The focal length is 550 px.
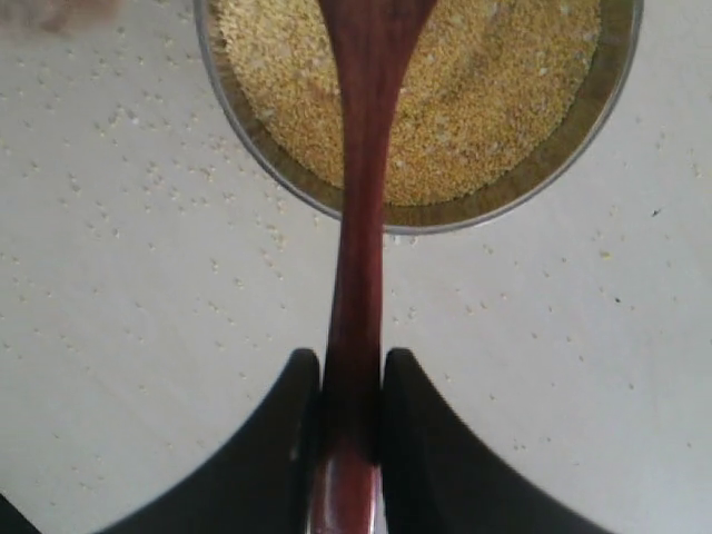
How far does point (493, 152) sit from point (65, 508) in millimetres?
279

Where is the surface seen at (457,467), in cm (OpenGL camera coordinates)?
(1.4, -3.0, -7.4)

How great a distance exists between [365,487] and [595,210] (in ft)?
0.642

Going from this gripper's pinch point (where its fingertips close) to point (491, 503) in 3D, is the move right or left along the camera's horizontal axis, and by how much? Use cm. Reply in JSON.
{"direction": "right", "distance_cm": 1.7}

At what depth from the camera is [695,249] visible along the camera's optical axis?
26.0 centimetres

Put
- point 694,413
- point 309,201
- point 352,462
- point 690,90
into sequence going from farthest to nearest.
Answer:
point 694,413 > point 690,90 > point 309,201 > point 352,462

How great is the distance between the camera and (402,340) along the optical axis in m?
0.268

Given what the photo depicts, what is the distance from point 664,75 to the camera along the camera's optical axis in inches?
9.38

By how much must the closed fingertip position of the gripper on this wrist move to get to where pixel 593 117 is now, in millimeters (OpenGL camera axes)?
(79, 73, -61)

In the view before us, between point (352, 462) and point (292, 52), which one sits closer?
point (352, 462)

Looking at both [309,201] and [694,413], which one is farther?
[694,413]

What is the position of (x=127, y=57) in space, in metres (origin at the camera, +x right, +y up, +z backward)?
(-0.095, 0.078, -0.231)

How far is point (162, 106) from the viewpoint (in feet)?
0.777

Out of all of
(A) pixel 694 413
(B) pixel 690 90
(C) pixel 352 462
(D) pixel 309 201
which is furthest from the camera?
(A) pixel 694 413

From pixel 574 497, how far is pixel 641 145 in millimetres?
186

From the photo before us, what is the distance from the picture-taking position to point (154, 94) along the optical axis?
0.772 feet

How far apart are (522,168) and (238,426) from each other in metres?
0.186

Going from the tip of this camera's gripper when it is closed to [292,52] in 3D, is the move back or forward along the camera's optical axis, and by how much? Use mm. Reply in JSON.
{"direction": "forward", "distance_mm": 71}

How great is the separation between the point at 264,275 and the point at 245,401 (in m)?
0.067

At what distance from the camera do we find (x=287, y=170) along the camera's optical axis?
186 millimetres

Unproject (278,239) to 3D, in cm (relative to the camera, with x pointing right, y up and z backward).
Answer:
(-3.5, 0.1, -25.3)

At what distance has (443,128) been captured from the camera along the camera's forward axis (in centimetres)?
20.1

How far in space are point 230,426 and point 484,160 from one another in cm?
18.1

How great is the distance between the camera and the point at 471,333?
26.8 centimetres

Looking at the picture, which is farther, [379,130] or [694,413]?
[694,413]

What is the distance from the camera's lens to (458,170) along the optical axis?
202 millimetres

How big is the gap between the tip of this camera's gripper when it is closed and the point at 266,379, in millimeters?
161
